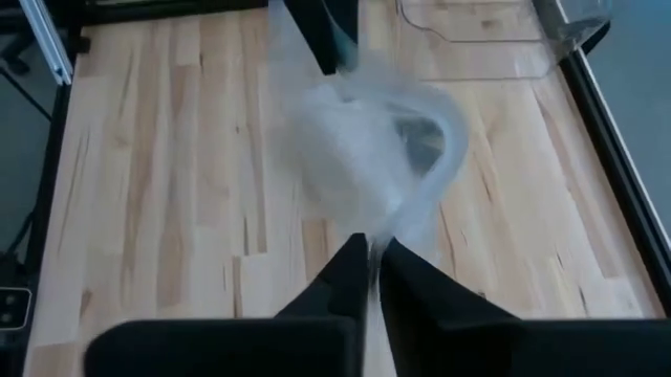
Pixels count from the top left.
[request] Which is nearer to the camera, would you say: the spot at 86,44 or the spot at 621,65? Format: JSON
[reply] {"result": "spot at 86,44"}
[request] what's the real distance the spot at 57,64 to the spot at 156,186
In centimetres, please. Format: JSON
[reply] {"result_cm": 25.5}
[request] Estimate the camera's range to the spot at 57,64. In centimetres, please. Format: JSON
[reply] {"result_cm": 49.1}
